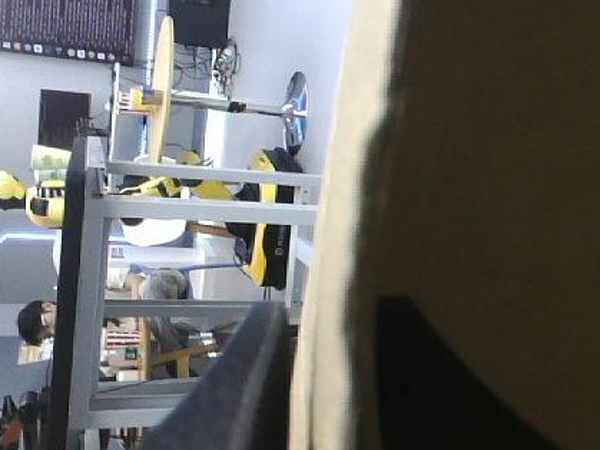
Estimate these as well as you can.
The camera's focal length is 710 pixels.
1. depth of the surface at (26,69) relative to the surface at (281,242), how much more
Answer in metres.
1.96 m
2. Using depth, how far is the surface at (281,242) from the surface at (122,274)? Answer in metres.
1.12 m
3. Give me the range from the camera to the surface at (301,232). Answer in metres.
3.00 m
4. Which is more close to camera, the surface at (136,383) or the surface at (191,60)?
The surface at (136,383)
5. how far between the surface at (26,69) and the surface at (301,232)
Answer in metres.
3.21 m
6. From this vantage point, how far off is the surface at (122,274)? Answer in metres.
3.92 m
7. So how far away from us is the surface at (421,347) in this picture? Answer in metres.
0.10 m
